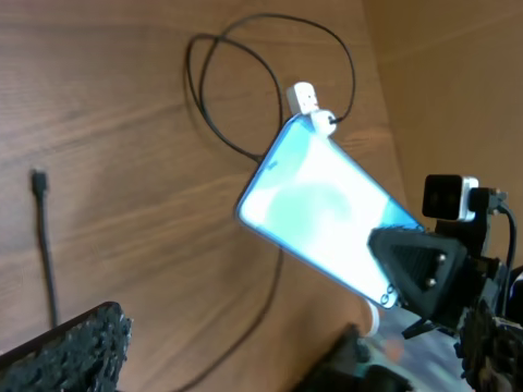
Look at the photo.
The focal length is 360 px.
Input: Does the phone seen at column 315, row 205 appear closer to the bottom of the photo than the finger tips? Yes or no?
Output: No
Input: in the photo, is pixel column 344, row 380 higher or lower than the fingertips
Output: Lower
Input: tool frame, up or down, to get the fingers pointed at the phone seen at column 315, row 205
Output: Down
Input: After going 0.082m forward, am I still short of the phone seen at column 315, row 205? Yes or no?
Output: Yes
